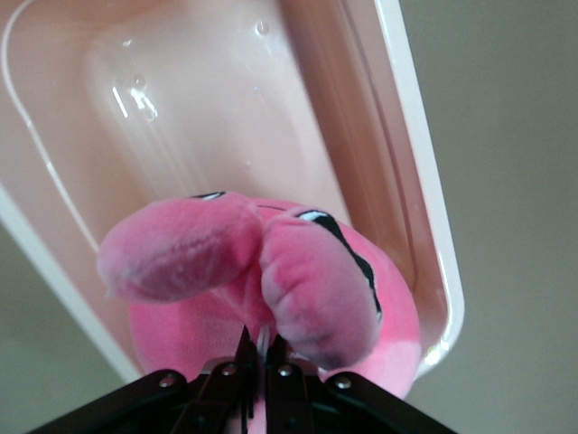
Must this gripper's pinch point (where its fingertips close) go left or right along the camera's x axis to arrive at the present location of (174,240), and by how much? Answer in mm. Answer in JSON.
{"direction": "left", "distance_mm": 29}

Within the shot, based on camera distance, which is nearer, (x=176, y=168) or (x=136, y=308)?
(x=136, y=308)

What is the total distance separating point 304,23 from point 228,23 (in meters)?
0.062

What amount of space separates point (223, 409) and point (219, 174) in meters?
0.257

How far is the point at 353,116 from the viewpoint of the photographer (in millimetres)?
315

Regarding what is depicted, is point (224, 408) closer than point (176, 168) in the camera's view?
Yes

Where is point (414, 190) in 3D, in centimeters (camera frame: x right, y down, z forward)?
(8.0, -1.8, 22.5)

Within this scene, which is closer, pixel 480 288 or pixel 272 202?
pixel 272 202

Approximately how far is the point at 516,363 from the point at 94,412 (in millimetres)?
515

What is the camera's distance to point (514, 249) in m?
0.386

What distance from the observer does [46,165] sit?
228 millimetres

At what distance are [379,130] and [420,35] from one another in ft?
0.282

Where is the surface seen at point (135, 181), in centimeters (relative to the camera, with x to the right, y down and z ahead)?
(-14.0, -3.3, 31.3)

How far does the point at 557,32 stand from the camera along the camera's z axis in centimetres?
30.7

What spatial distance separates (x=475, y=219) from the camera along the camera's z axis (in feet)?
1.211

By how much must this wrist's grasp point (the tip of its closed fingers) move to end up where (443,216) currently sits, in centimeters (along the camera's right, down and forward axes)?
(10.8, -6.1, 5.7)

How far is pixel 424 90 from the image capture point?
31.7 cm

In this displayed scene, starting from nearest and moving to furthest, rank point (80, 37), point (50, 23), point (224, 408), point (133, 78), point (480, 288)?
point (224, 408), point (50, 23), point (80, 37), point (133, 78), point (480, 288)

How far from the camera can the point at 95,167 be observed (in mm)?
277

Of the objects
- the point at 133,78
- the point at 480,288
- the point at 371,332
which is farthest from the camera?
the point at 480,288

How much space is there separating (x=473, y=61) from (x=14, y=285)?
0.500 meters

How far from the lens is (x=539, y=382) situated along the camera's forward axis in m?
0.467

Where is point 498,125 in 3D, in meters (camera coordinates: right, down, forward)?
(0.199, -0.090, 0.334)

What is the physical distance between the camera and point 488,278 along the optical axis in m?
0.399

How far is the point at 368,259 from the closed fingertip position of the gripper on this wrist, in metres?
0.063

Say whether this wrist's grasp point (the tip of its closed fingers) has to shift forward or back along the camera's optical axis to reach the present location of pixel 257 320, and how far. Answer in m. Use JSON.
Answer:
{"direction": "back", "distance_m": 0.036}

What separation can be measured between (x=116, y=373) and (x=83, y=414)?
1.225ft
